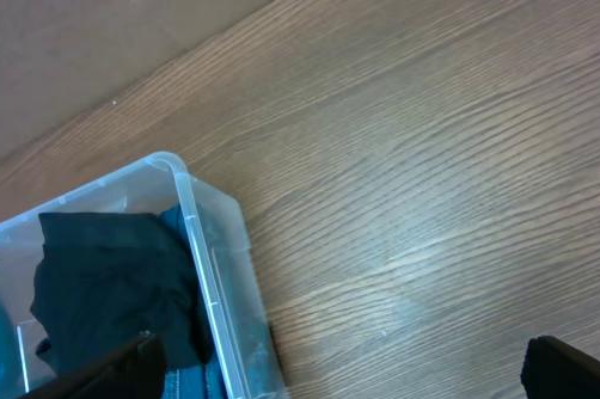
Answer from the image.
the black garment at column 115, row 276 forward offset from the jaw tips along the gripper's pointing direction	24.9 cm
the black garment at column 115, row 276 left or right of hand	Left
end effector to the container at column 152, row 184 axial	29.8 cm
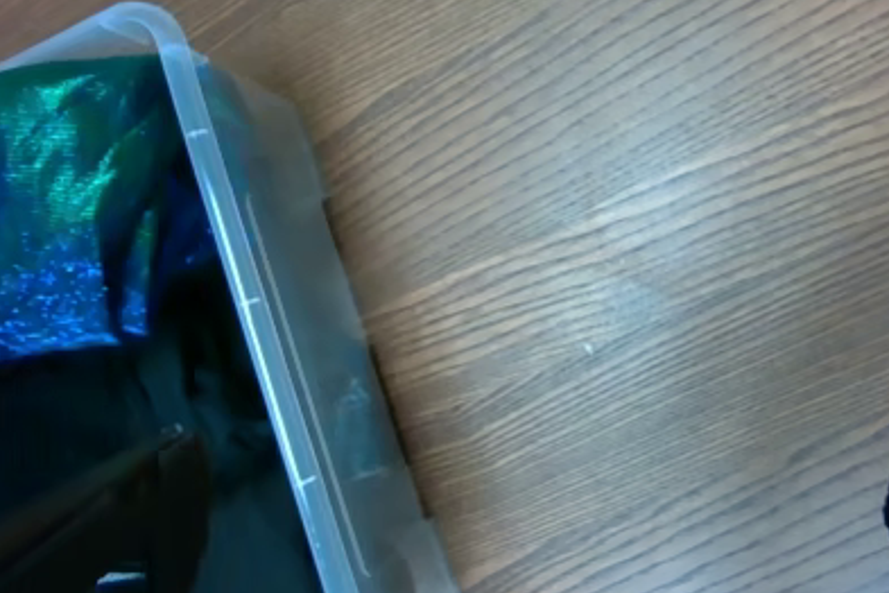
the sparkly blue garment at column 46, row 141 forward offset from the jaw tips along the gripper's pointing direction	24.2 cm
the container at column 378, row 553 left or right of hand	Left
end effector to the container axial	18.0 cm
